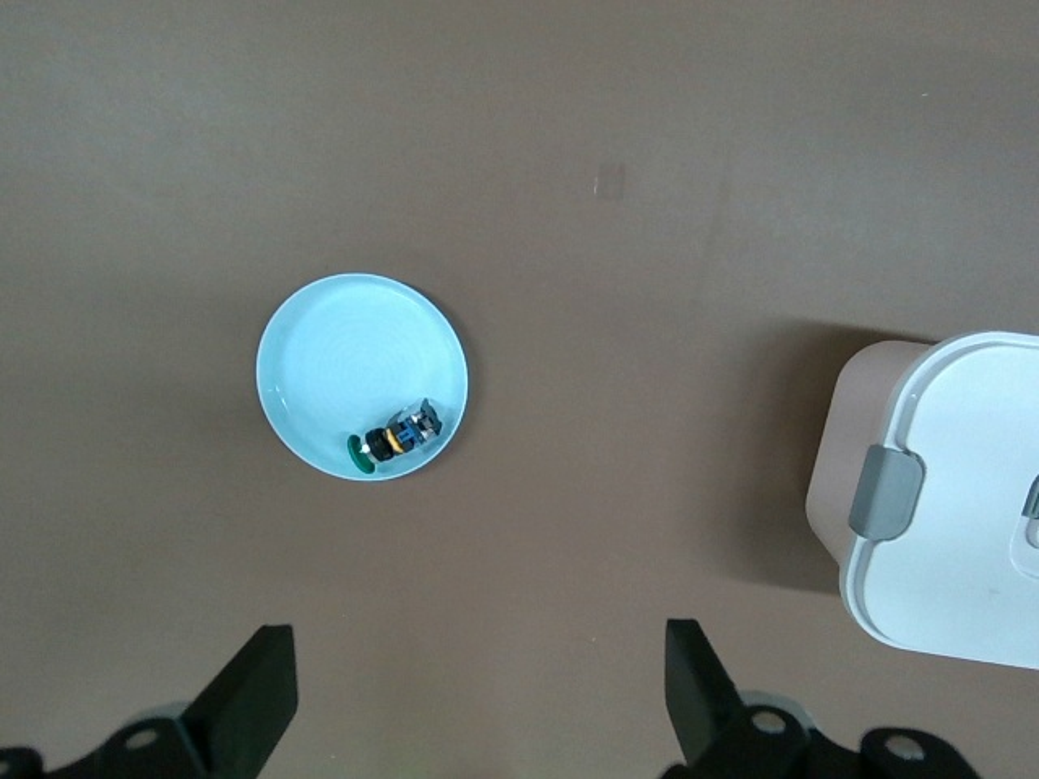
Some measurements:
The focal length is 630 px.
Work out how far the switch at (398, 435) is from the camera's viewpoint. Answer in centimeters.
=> That's 54.8 centimeters.
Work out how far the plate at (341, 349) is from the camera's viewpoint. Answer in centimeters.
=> That's 56.0 centimeters.
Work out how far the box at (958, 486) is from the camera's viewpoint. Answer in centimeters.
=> That's 41.7 centimeters.
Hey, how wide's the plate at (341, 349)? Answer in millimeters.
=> About 186 millimeters.
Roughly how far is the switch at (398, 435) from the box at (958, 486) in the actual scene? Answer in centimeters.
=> Roughly 42.2 centimeters.
